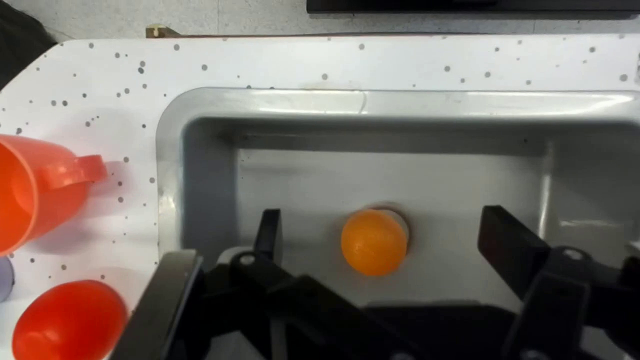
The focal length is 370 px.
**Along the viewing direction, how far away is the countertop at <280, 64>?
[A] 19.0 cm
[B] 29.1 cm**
A

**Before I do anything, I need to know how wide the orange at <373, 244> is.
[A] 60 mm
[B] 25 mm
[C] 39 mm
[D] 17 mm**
C

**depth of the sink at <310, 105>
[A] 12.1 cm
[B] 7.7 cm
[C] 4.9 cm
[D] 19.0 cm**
D

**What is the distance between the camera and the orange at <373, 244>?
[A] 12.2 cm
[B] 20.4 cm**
B

